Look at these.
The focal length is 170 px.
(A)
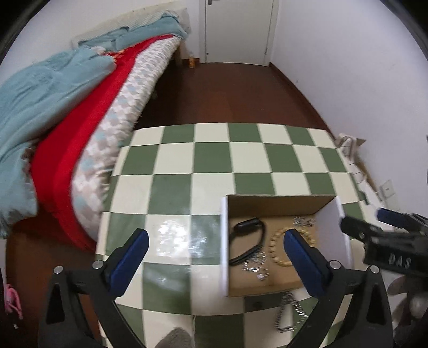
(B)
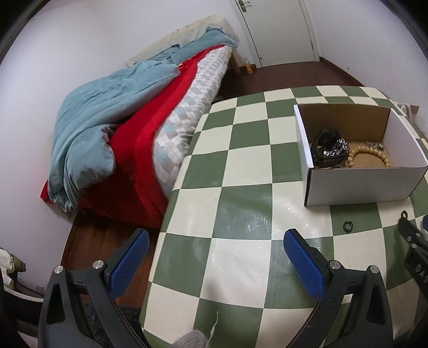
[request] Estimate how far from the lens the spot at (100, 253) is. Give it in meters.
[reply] 0.865
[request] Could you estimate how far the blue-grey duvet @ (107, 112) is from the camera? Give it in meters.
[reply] 0.459
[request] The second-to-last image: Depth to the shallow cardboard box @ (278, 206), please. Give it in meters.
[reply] 0.228
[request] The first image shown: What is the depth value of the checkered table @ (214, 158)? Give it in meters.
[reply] 0.322
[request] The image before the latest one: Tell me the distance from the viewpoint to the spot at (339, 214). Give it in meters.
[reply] 0.189
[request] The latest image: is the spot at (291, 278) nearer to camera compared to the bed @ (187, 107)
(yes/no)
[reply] yes
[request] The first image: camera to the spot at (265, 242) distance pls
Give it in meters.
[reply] 0.237
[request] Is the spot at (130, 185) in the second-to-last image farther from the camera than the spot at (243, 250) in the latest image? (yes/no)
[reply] yes
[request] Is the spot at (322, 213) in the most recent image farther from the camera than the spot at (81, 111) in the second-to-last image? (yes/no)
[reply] no
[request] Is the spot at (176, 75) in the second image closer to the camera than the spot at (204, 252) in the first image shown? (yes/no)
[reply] no
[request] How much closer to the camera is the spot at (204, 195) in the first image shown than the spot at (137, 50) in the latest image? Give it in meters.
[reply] 1.362
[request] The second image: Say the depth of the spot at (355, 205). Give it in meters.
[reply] 0.148
